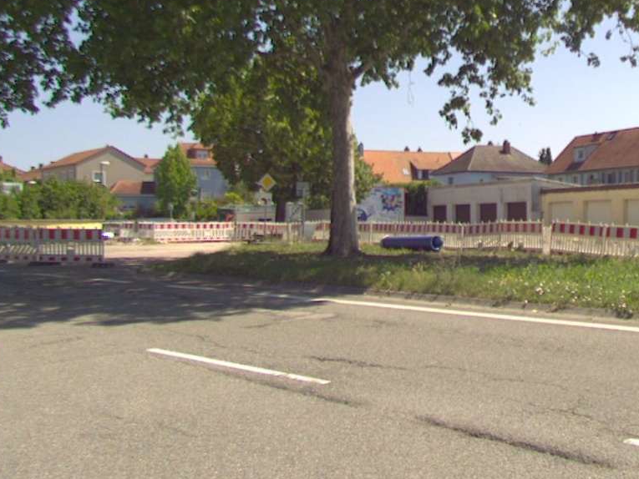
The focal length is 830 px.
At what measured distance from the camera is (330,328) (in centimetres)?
1057

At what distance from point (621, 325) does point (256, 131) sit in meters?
47.4

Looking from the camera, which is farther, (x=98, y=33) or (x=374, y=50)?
(x=374, y=50)

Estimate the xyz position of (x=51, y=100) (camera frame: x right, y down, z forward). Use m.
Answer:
(-6.49, -3.37, 22.16)

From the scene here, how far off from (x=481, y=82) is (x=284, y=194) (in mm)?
36777

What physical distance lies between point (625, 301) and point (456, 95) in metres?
12.8

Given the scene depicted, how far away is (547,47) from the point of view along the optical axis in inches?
906

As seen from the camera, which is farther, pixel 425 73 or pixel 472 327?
pixel 425 73

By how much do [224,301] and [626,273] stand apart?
7.00 metres

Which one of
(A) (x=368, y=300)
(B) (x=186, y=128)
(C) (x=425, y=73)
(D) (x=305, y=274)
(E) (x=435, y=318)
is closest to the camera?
(E) (x=435, y=318)

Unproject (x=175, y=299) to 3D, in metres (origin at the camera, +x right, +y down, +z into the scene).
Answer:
(-2.37, 0.99, 15.01)

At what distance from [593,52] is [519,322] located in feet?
35.9

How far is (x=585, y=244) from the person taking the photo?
21090 millimetres

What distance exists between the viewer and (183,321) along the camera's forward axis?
38.7 feet

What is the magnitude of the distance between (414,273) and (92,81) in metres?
9.15

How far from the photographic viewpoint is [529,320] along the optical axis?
10384 mm

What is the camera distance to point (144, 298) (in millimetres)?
15333

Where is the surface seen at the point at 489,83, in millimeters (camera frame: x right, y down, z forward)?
(4209, -3728, 20068)

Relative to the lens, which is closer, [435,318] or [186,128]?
[435,318]

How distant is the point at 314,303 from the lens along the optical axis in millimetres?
13490

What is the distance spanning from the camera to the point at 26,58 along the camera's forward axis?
880 inches

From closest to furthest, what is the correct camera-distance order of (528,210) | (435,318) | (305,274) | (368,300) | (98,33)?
(435,318) → (368,300) → (305,274) → (98,33) → (528,210)

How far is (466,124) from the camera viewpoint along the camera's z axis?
73.8 ft
